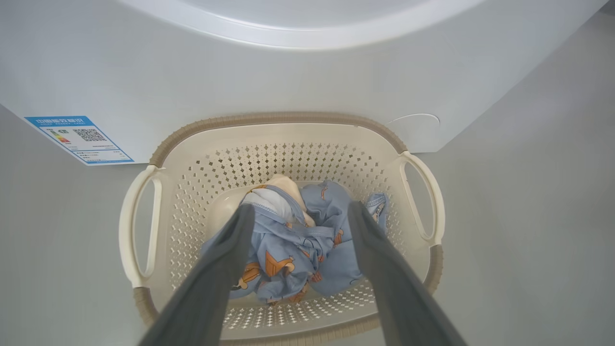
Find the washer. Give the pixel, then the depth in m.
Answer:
(240,72), 0.223 m

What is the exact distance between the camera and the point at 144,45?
0.603 feet

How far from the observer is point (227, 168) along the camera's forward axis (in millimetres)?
330

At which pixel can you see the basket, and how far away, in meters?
[279, 119], 0.286 meters

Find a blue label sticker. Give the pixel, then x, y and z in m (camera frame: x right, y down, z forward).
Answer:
(79, 139), at (-0.271, -0.033, 0.277)

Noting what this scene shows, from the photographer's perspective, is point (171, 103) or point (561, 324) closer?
point (171, 103)

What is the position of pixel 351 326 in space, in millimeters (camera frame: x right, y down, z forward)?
(40, 140, 207)

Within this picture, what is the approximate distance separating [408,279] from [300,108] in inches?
9.60

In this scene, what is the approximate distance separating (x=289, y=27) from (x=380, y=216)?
230 mm

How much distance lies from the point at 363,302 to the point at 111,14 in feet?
1.097

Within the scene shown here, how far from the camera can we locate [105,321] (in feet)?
0.925

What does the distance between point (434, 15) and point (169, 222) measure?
12.48 inches

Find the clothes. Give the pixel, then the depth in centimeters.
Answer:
[307, 240], 27.6 centimeters

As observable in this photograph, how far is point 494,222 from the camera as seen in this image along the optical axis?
40.7 cm

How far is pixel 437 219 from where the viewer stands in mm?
235

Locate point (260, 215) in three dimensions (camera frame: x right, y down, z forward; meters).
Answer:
(-0.052, 0.056, 0.273)

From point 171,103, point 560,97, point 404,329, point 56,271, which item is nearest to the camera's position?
point 404,329

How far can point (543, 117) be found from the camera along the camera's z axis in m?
0.545

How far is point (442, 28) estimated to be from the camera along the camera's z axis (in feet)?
0.672

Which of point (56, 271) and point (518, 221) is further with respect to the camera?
point (518, 221)

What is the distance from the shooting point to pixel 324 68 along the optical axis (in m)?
0.232
